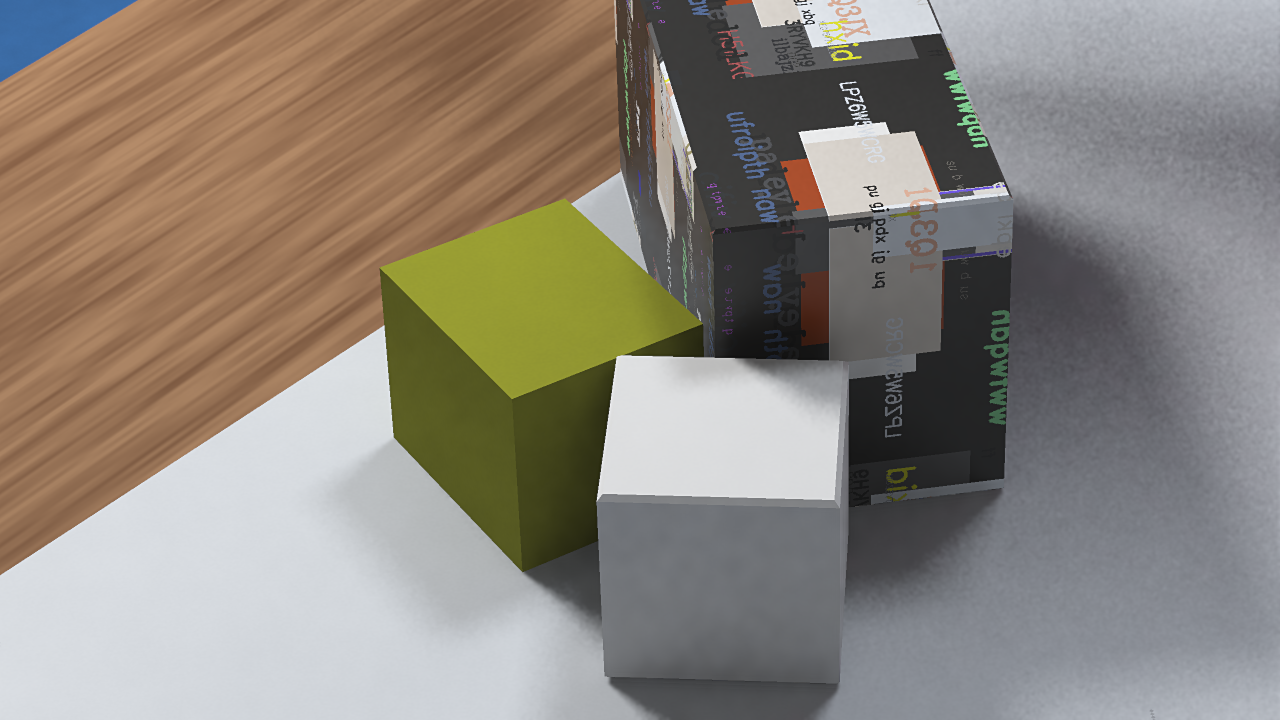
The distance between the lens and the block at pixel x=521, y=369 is 823 mm.
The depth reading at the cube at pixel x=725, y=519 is 786 mm.
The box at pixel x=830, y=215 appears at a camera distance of 811 mm.
